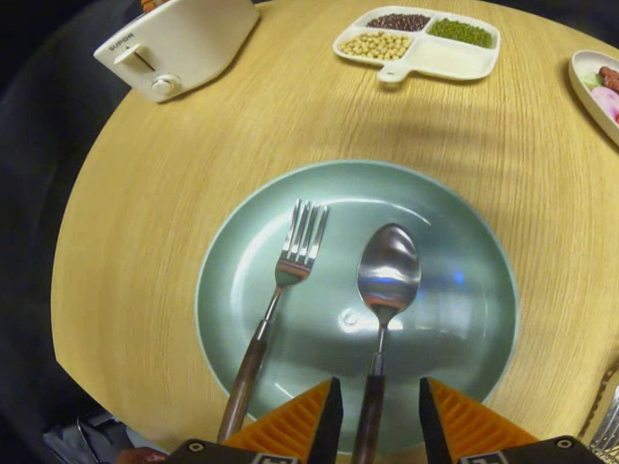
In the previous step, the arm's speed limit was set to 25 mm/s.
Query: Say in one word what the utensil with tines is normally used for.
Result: Eating
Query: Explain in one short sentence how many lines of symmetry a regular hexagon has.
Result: A regular hexagon has six lines of symmetry.
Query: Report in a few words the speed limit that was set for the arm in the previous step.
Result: 25 mm/s
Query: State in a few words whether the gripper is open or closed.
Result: It is open
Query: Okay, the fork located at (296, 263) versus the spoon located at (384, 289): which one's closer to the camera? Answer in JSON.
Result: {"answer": "spoon"}
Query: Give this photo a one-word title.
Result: Tableware
